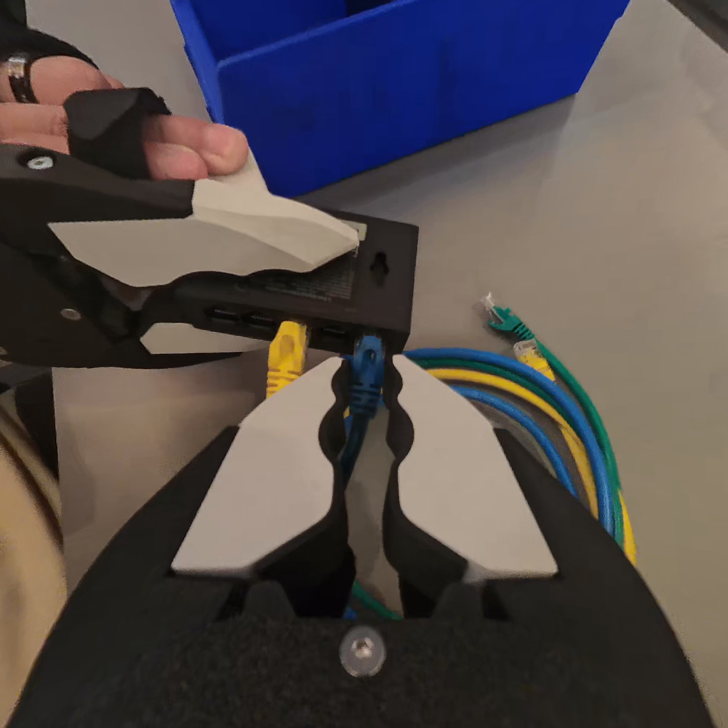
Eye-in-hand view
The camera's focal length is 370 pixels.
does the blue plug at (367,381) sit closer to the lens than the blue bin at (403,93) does Yes
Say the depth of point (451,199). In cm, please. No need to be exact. Its depth is about 29 centimeters.
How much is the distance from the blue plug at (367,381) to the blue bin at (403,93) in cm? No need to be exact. They're about 23 centimeters apart.
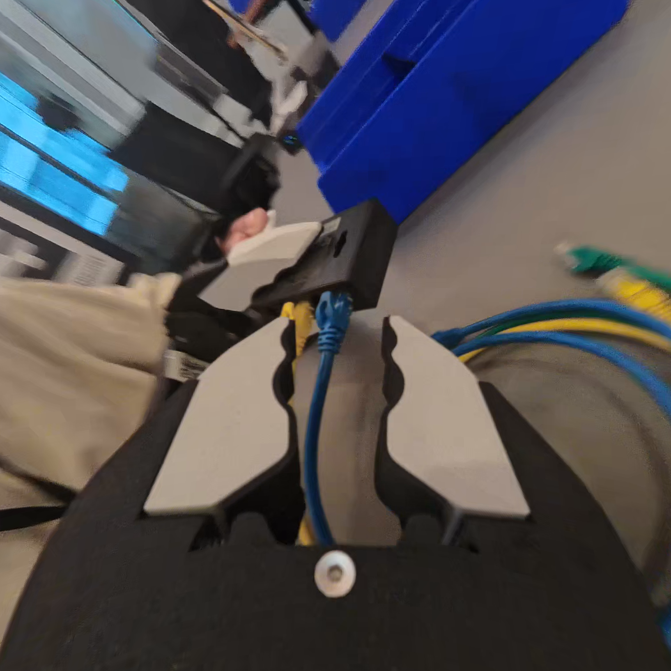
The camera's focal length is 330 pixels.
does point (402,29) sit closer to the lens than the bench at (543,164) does No
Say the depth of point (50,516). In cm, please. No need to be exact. Its depth is about 29 centimeters.
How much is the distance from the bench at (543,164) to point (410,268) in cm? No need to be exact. They're about 13 centimeters apart.
